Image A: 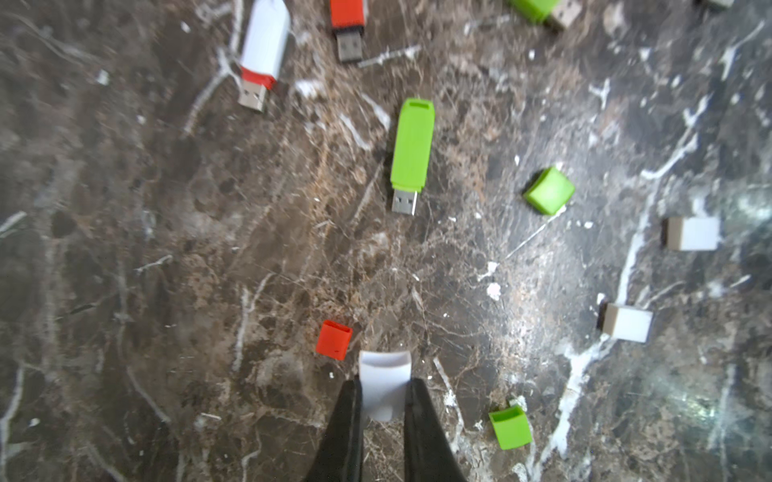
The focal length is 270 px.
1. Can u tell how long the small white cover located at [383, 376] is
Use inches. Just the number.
0.9
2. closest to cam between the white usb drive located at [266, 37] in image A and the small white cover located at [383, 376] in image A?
small white cover
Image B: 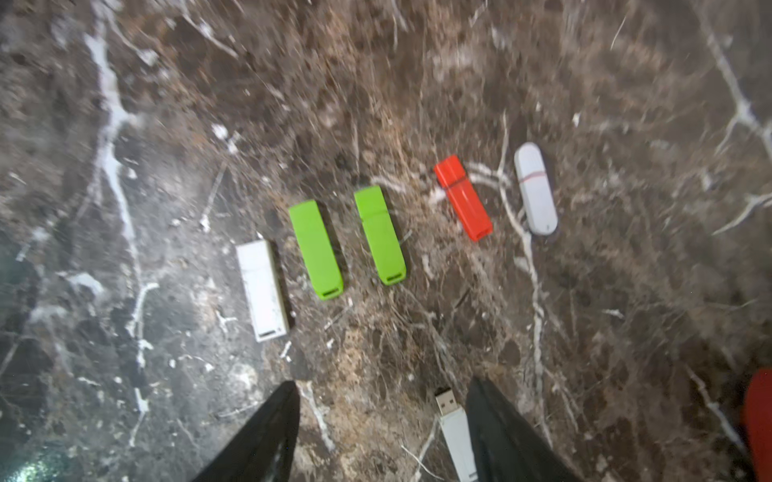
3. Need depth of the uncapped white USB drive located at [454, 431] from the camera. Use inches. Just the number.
6.8
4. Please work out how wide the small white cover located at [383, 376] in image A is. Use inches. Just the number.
0.6
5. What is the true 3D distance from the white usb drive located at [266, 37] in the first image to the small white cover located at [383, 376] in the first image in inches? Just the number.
6.5
